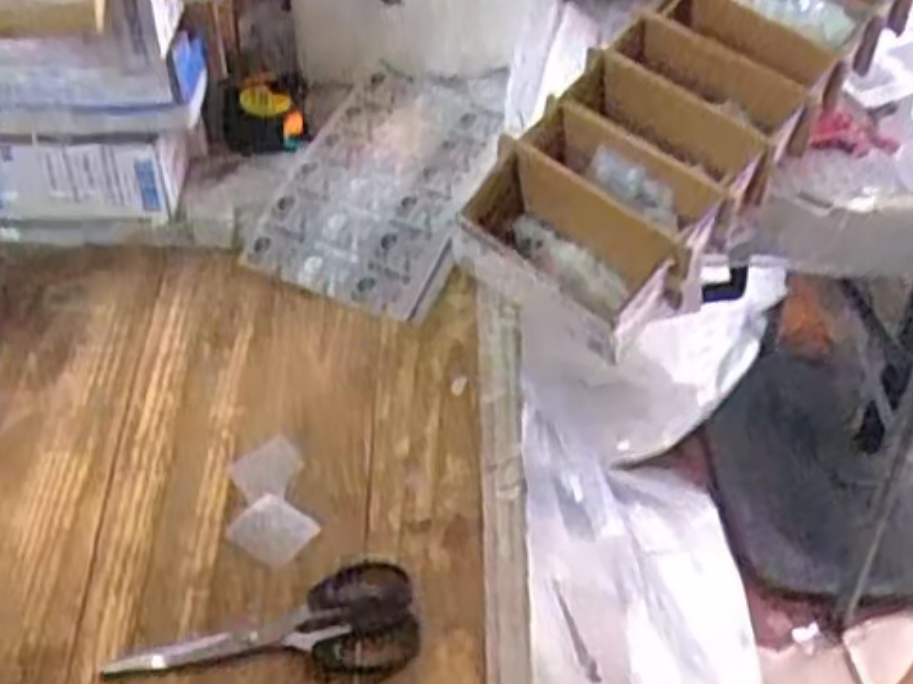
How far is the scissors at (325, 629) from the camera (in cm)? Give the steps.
Edges: (111, 660), (415, 656)
Actual size across the line of sight ≈ 18.1 cm
Size in the image = √((415 - 111)² + (660 - 656)²) = 304 px
Focal length ≈ 1150 px
Depth = focal length · actual size / size in the image = 1150 · 18.1 / 304 = 68.5 cm
